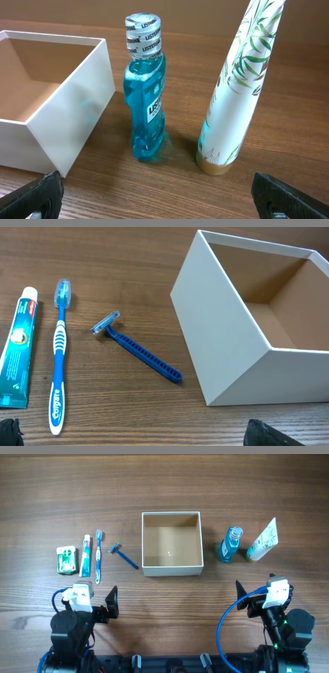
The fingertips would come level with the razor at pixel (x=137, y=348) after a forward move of 171 mm.
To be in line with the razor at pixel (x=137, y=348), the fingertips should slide 4 mm to the right.
